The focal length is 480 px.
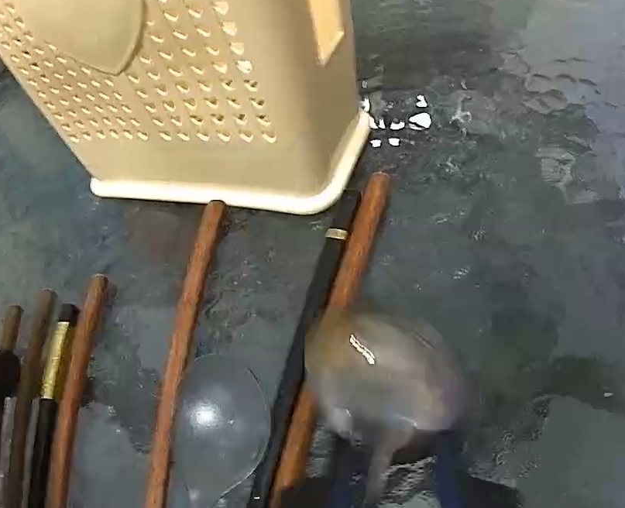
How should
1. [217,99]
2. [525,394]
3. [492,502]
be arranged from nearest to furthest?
[492,502]
[525,394]
[217,99]

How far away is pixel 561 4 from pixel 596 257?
0.706 feet

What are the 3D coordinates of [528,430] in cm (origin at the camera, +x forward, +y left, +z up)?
(11.9, -6.1, -5.0)

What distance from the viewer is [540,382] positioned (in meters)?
0.127

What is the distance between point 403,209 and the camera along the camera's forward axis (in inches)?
6.89

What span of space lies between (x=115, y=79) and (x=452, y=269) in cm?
13.6

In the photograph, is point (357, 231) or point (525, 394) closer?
point (525, 394)

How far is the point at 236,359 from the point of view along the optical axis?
0.506 ft

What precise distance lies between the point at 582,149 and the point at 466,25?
11.9cm

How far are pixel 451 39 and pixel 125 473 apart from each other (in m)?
0.258

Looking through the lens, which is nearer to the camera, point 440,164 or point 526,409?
point 526,409

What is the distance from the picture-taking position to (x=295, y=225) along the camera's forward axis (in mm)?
181

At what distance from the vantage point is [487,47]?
0.232 meters

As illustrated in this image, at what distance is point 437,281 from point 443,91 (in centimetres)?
10.8

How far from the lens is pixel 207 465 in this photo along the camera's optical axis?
0.135m

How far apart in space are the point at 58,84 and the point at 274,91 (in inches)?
3.74

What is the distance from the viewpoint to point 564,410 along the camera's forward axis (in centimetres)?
12.0

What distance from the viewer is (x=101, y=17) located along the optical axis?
12.5 cm

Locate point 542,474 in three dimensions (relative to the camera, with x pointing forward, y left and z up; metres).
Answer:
(0.111, -0.063, -0.061)

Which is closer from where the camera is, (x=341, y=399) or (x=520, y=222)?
(x=341, y=399)

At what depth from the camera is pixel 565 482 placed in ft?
0.355

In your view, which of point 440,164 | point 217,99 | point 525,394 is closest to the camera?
point 525,394

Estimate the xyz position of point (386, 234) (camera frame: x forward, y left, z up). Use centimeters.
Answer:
(17.0, -2.6, 0.7)
